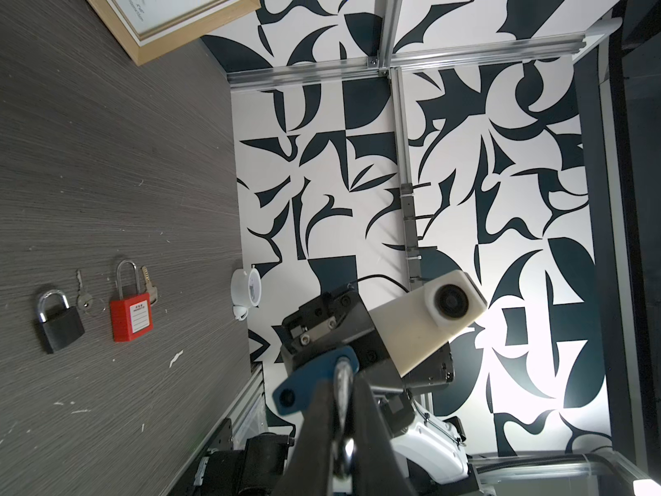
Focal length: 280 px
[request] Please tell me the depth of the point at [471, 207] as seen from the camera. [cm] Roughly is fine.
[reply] 73 centimeters.
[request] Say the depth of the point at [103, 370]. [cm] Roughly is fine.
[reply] 32 centimeters.
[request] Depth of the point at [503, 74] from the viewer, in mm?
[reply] 718 millimeters.
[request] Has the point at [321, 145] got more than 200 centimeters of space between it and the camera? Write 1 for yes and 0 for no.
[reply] 0
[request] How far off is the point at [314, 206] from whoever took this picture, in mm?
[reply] 768 millimeters.
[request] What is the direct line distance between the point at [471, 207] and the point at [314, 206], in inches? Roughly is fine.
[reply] 17 inches.
